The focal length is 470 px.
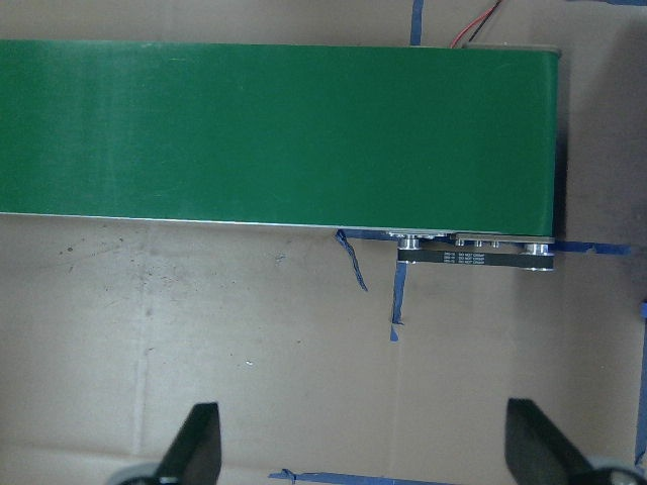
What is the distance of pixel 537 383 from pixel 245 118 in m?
0.364

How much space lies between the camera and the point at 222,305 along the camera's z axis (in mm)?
464

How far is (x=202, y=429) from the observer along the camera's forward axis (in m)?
0.127

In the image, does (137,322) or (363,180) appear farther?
(137,322)

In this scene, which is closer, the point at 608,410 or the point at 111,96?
the point at 111,96

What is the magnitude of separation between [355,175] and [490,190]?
0.110 m

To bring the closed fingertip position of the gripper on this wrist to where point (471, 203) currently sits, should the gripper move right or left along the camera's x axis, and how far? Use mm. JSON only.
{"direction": "right", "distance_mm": 106}

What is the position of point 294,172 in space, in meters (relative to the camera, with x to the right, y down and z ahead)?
(-0.025, -0.058, 0.388)

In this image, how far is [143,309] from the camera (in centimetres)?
46.8

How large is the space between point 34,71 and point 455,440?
506 millimetres

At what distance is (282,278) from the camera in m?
0.461

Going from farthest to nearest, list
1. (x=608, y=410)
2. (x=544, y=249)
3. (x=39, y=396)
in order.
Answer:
(x=39, y=396) > (x=608, y=410) > (x=544, y=249)

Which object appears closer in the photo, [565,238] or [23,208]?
[23,208]

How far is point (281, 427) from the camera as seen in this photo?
18.16 inches

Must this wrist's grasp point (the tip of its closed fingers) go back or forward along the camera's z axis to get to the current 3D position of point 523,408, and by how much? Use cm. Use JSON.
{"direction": "back", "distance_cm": 2.5}

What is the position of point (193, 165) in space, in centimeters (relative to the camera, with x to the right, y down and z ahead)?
(-11.0, -6.4, 39.1)

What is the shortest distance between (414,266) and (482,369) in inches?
4.65

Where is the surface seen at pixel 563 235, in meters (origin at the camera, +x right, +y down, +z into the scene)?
(0.227, -0.006, 0.448)

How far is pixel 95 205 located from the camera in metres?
0.393

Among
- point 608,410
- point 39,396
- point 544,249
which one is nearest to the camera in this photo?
point 544,249

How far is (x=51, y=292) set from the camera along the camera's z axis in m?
0.473

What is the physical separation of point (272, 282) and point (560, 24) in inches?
14.66

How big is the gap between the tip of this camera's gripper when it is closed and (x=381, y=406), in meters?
0.316

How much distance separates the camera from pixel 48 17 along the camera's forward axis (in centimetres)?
47.3

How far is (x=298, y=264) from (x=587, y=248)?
27.6 centimetres

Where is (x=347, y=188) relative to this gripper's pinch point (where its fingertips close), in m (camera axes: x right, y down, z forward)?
(0.006, -0.102, 0.225)

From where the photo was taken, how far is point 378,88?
0.385 metres
